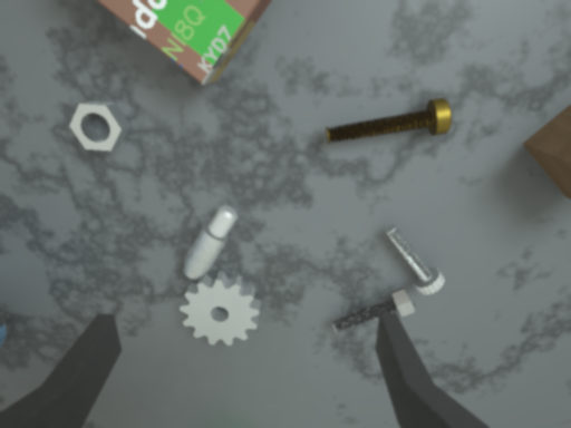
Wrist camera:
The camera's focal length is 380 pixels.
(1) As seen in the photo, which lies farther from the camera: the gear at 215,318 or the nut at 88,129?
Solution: the gear
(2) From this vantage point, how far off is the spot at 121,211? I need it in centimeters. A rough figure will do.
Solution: approx. 19 centimeters
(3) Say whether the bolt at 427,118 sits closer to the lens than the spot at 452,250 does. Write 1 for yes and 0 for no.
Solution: 1
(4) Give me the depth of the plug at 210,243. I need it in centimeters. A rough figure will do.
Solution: approx. 18 centimeters
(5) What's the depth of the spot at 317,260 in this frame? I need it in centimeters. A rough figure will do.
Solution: approx. 20 centimeters
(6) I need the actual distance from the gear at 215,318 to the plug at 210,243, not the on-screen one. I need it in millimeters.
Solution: approx. 49 millimeters
